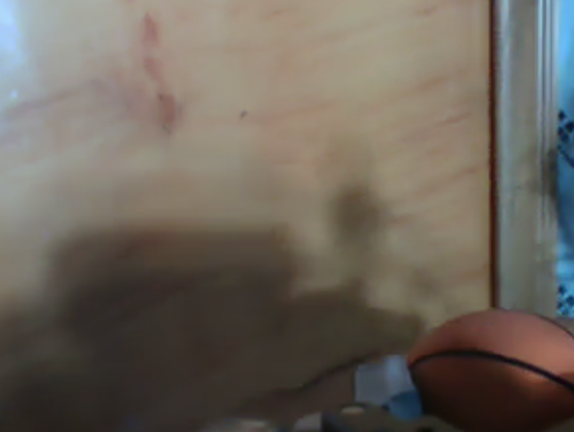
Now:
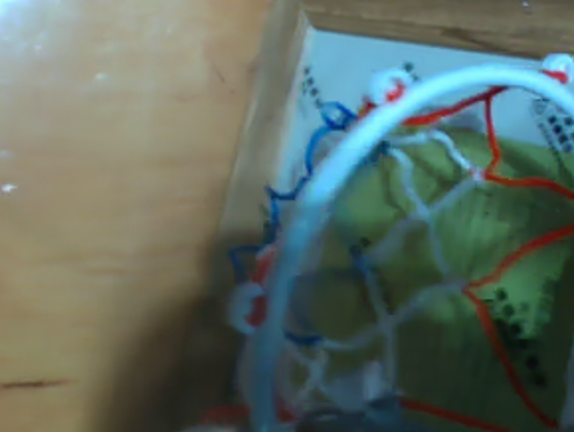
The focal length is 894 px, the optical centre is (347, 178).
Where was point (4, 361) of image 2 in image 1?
[324, 345]
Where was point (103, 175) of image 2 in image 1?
[369, 117]
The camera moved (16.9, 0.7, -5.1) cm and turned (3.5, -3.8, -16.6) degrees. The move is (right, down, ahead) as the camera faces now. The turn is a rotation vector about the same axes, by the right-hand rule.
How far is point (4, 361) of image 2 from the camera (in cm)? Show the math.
In image 1: (324, 345)
Lens distortion: small
Without the rotation = (324, 345) rotated by (-3.5, 3.8, 16.6) degrees = (327, 396)
Parallax in x = 327 - 4 = 323 px
Pixels from centre = 327 - 347 = -20 px
Depth = (focal length · move right - pixels from centre · move ahead) / parallax = (894 · 16.9 - (-20) · (-5.1)) / 323 = (15108.6 - 102) / 323 = 15006.6 / 323 = 46.5 cm
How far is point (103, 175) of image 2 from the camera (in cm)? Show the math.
In image 1: (369, 117)
Lens distortion: small
Without the rotation = (369, 117) rotated by (-3.5, 3.8, 16.6) degrees = (436, 188)
Parallax in x = 436 - 103 = 333 px
Pixels from centre = 436 - 347 = 89 px
Depth = (focal length · move right - pixels from centre · move ahead) / parallax = (894 · 16.9 - 89 · (-5.1)) / 333 = (15108.6 - (-453.9)) / 333 = 15562.5 / 333 = 46.7 cm
